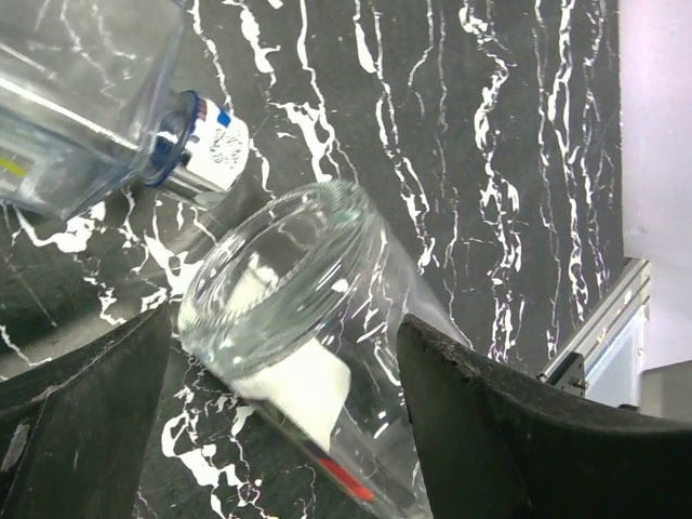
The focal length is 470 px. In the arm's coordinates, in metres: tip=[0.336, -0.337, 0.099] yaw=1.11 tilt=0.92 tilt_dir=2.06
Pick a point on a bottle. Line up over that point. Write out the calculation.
Bottle: pixel (7, 94)
Spot straight below the gripper: (172, 277)
Error right in the picture ≈ -0.071 m
Error up in the picture ≈ 0.061 m
Picture right, in the arm's axes = (cos(yaw), sin(yaw)) = (cos(1.11), sin(1.11)) = (0.445, 0.896)
Picture up, in the arm's axes = (-sin(yaw), cos(yaw)) = (-0.896, 0.445)
Move = error right × picture right + error up × picture up = -0.071 × (0.445, 0.896) + 0.061 × (-0.896, 0.445) = (-0.086, -0.036) m
Goal = tip + move = (0.336, -0.337) + (-0.086, -0.036) = (0.250, -0.373) m
Length of the move = √((-0.086)² + (-0.036)²) = 0.093 m
Lined up already (within 0.02 m)? 0.093 ≥ 0.02, so no
